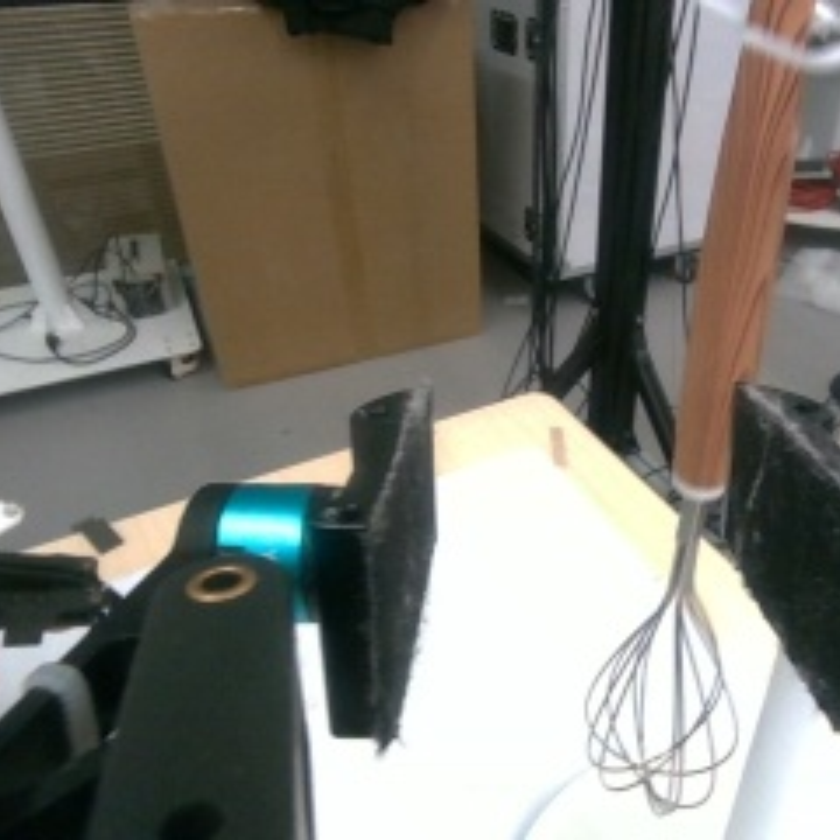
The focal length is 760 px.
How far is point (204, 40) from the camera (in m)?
1.525
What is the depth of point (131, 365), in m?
2.057
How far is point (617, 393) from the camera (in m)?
1.603
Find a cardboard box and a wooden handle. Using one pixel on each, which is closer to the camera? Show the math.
Cardboard box: pixel (316, 124), depth ~ 171.0 cm
Wooden handle: pixel (757, 141), depth ~ 15.6 cm
Depths: 15.6 < 171.0
Closer to the camera: wooden handle
